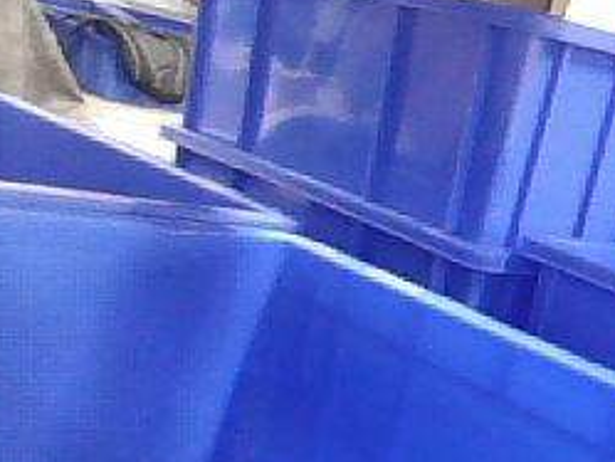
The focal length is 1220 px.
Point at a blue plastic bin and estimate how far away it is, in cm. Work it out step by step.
Location: (497, 124)
Endpoints: (451, 233), (508, 5)
Size in pixels = sqrt((508 - 451)^2 + (233 - 5)^2) = 235 px
True size ≈ 15.3 cm
Depth = focal length * true size / size in pixels = 1220 * 15.3 / 235 = 79.4 cm
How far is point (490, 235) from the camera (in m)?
0.830
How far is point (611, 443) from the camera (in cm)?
48.6
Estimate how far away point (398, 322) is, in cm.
57.8
